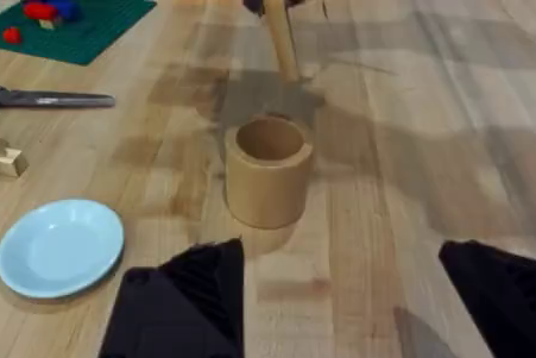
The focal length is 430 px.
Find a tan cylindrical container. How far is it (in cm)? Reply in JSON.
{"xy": [268, 148], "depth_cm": 30.7}
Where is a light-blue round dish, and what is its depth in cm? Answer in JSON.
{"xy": [60, 250], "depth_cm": 28.3}
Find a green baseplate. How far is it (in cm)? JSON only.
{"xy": [73, 43], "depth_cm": 47.0}
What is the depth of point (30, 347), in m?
0.243
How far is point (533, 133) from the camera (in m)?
0.378
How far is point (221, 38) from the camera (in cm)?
48.9
